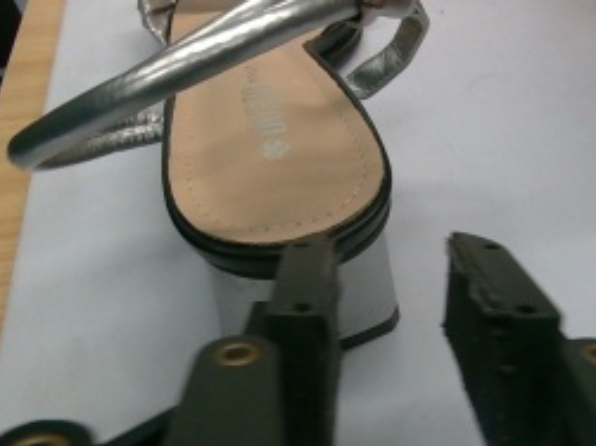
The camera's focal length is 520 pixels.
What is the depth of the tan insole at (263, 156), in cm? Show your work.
Real span: about 5.0 cm
Edges: (177, 200), (355, 111)
Apparent span = sqrt((355 - 177)^2 + (200 - 111)^2) = 199 px
Distance from the camera = focal length * real span / apparent span = 520 * 5.0 / 199 = 13.1 cm
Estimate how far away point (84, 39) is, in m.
0.247
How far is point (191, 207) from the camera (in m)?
0.112
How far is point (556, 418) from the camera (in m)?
0.076
